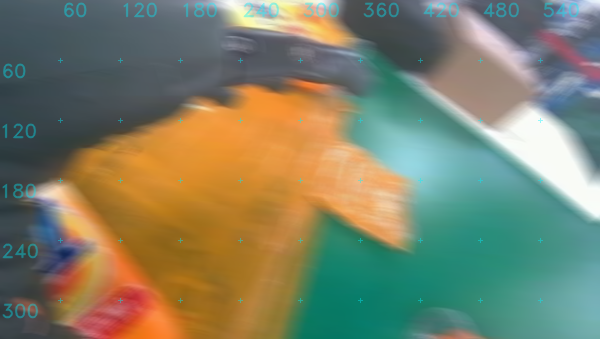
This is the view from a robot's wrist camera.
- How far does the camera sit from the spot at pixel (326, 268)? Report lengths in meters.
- Roughly 0.32 meters
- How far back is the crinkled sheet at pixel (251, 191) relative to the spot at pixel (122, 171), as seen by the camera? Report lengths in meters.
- Roughly 0.06 meters
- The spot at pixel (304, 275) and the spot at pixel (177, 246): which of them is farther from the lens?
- The spot at pixel (304, 275)
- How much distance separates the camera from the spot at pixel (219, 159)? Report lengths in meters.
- Roughly 0.33 meters
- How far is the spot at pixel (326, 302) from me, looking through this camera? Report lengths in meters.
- Roughly 0.29 meters
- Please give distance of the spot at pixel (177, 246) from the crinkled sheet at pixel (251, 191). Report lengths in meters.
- Roughly 0.09 meters
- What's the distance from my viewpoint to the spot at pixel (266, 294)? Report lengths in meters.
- Roughly 0.27 meters
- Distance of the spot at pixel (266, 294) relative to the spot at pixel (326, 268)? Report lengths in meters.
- Roughly 0.07 meters
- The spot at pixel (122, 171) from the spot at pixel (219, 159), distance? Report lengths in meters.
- Roughly 0.09 meters
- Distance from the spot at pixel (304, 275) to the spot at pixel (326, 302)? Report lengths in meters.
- Roughly 0.03 meters
